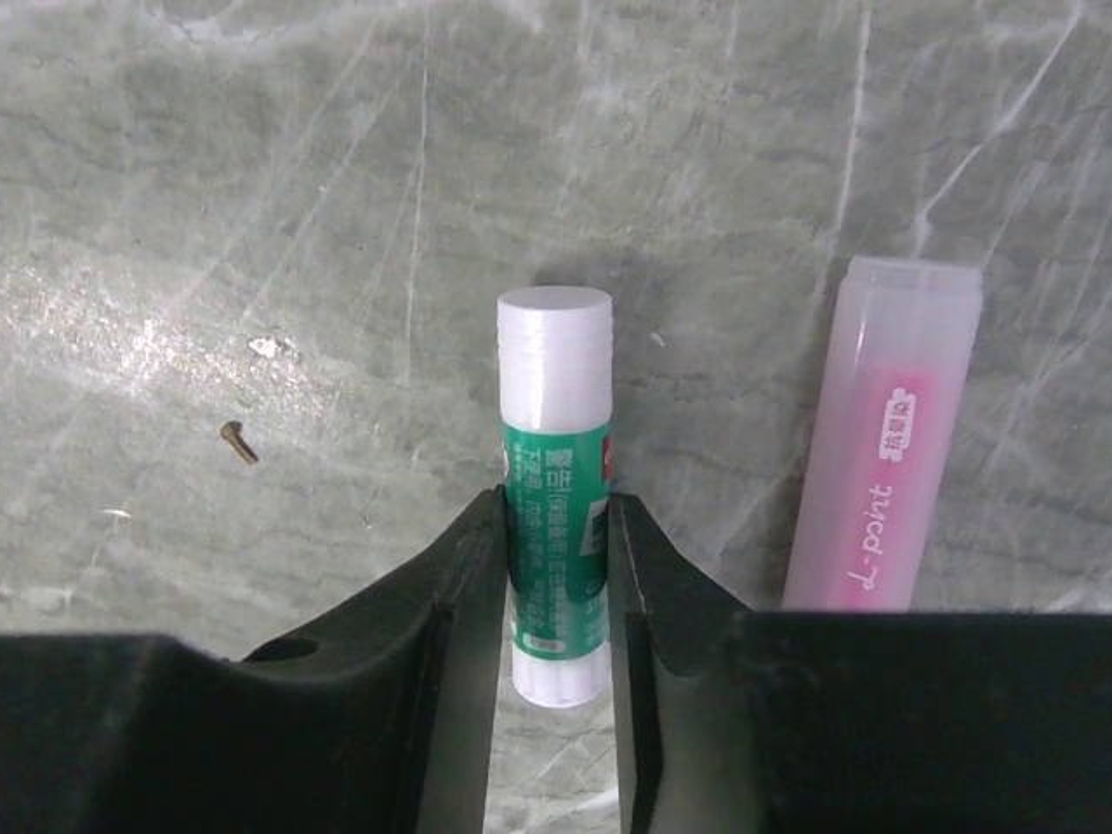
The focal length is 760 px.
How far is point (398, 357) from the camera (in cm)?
14.5
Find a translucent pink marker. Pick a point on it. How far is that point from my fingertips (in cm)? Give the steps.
Where the fingertips would meet: at (561, 508), depth ≈ 14.9 cm
Translucent pink marker: at (906, 317), depth ≈ 12.5 cm
Forward = object depth - fingertip depth = 12.5 - 14.9 = -2.4 cm
Right of the fingertips ≈ 5.8 cm
Down from the fingertips ≈ -3.5 cm
Total distance = √(forward² + right² + down²) = √((-2.4)² + 5.8² + (-3.5)²) = 7.2 cm
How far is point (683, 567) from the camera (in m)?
0.100
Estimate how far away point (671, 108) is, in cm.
12.6
